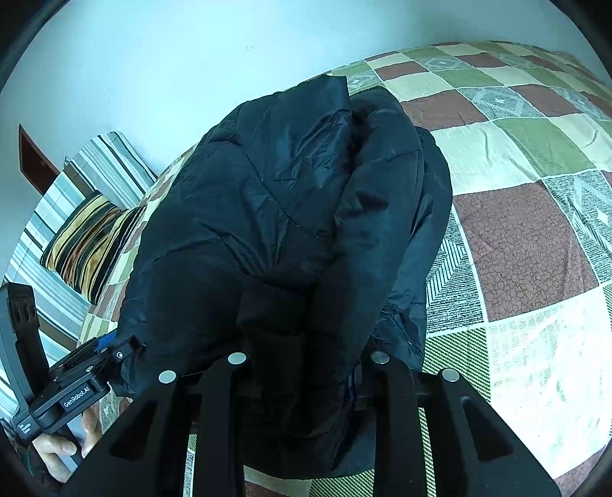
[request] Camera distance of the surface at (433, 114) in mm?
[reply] 225mm.
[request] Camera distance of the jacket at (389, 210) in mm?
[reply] 105mm.
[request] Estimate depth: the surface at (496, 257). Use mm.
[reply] 116mm.
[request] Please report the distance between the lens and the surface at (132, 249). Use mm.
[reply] 515mm.
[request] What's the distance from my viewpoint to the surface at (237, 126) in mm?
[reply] 172mm.
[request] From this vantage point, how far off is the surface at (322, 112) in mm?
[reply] 139mm.
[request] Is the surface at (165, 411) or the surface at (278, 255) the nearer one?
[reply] The surface at (165, 411).
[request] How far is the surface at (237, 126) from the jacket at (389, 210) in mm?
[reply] 150mm.
